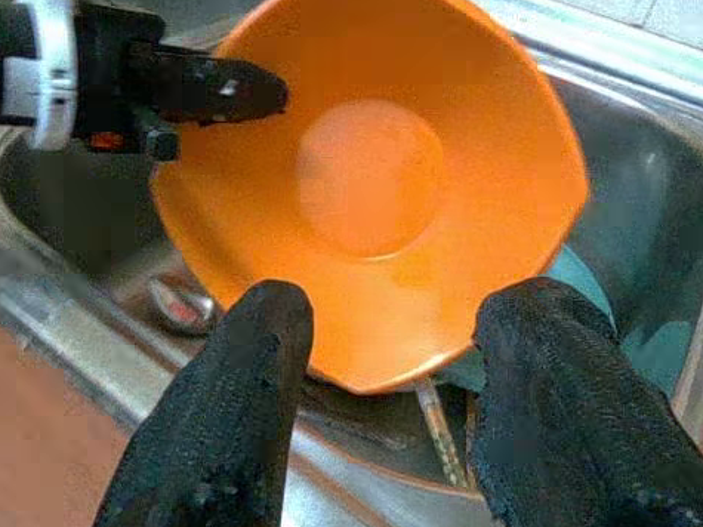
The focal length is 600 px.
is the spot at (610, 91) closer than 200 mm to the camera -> no
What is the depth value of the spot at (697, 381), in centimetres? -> 23 cm
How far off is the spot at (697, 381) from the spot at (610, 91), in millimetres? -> 270 mm
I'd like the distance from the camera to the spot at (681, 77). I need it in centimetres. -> 45 cm
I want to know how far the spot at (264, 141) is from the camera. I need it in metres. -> 0.33 m
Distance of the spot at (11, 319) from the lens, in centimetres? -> 22 cm
